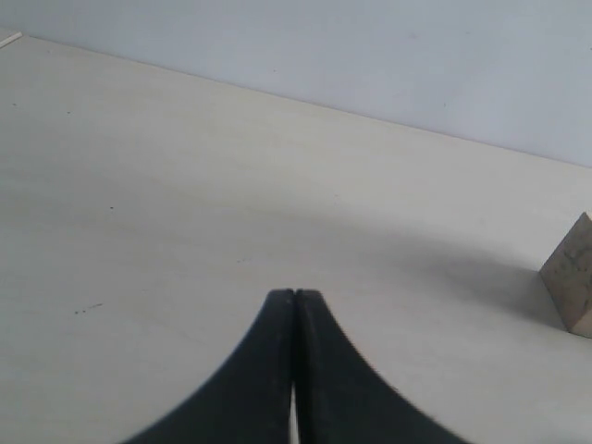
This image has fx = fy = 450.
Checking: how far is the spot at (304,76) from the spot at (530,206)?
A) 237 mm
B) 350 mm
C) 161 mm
B)
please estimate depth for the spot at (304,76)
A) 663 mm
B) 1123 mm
A)
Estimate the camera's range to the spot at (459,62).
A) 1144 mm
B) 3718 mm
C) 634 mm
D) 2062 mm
C)
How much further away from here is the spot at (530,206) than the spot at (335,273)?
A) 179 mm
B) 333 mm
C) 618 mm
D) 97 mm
A)
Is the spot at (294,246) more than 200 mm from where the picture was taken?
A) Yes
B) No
A)
